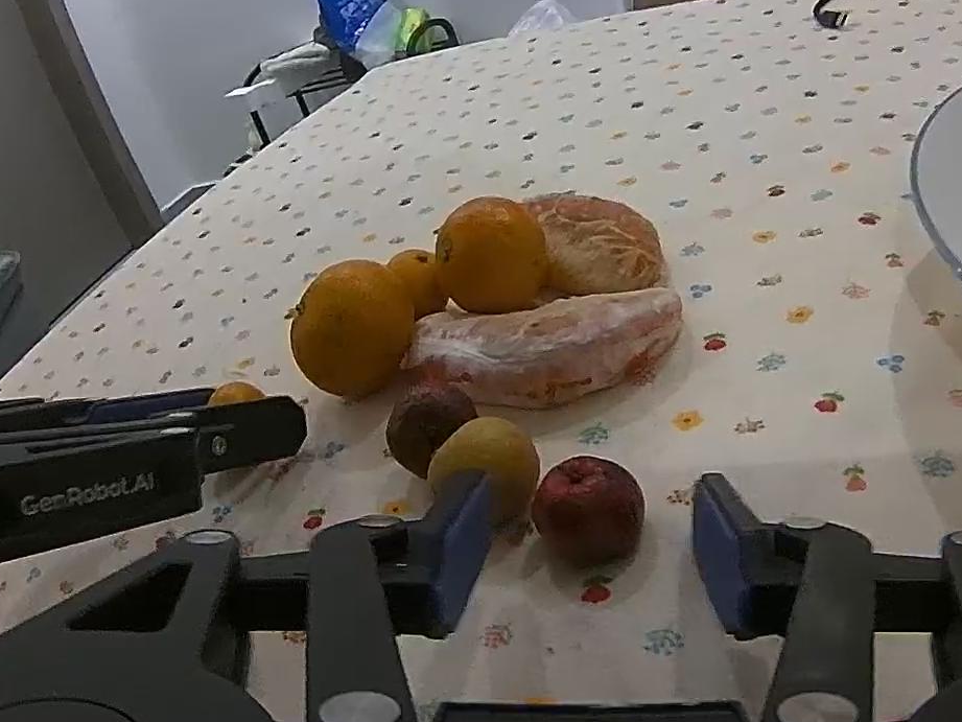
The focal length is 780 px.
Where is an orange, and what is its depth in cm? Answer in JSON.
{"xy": [490, 246], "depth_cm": 24.8}
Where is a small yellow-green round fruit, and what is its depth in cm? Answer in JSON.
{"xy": [495, 448], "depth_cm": 18.2}
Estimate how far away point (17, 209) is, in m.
2.170
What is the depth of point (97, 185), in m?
2.474
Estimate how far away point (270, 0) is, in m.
2.073
